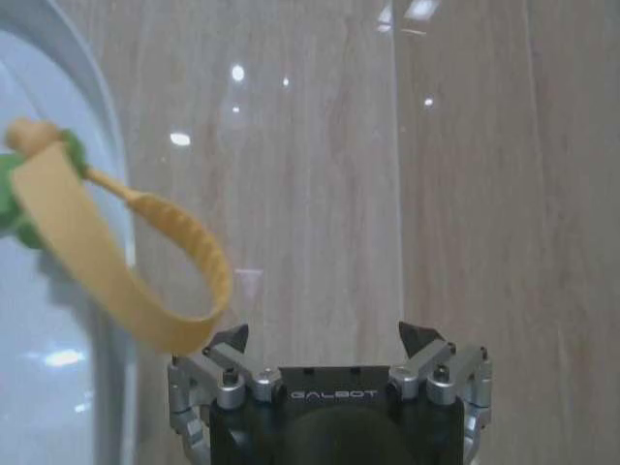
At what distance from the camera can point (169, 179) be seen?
0.425 meters

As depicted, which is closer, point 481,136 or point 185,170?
point 481,136

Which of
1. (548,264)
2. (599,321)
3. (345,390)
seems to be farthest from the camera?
(548,264)

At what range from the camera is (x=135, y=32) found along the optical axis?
436 mm

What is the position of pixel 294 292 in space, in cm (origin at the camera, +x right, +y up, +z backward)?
(-2.2, -5.7, -45.0)

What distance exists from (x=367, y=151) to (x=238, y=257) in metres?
0.236

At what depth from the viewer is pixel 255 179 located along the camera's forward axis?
45.4 centimetres

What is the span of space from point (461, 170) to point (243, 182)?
286 mm

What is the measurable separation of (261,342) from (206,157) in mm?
206

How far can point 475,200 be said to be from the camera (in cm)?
35.7

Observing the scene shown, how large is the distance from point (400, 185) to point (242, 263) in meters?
0.265

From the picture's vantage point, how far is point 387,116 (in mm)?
522

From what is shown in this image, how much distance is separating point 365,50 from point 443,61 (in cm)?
15.0

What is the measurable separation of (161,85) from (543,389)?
1.679ft

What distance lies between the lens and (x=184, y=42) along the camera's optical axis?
45.1 centimetres

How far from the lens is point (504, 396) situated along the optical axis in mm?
311

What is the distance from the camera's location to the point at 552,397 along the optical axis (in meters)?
0.264

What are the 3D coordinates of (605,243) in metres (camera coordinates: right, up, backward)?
(0.218, -0.003, -0.230)

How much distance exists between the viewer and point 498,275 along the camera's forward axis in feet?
1.059

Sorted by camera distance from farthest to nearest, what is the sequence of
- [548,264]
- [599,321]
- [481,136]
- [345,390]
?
[481,136] > [548,264] > [599,321] > [345,390]

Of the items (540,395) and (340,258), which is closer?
(540,395)

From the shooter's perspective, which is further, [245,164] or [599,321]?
[245,164]

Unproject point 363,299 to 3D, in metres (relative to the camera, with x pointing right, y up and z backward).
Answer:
(0.080, -0.069, -0.474)
